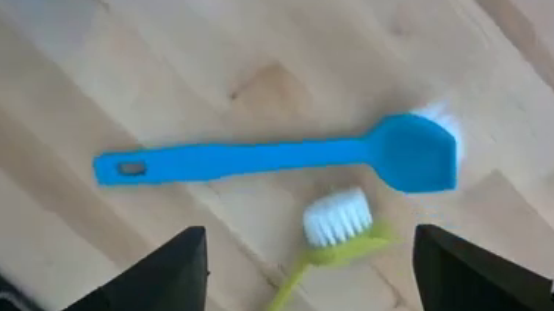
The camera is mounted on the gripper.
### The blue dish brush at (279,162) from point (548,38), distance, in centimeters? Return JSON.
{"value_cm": 14.4}

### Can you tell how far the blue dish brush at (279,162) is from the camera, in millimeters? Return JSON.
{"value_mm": 253}

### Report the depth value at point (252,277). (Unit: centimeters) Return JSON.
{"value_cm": 28.8}

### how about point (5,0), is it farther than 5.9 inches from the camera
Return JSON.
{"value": true}

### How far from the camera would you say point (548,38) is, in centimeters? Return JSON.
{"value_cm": 22.9}

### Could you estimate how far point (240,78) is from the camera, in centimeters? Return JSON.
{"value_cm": 25.3}

